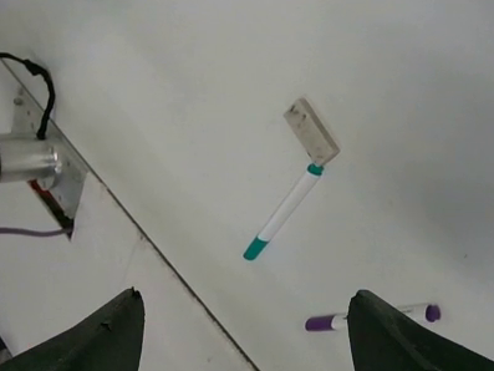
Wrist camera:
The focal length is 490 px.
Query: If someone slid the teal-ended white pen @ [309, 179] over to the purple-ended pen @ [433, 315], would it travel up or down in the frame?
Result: Down
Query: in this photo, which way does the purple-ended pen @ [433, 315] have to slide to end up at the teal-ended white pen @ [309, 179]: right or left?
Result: Left
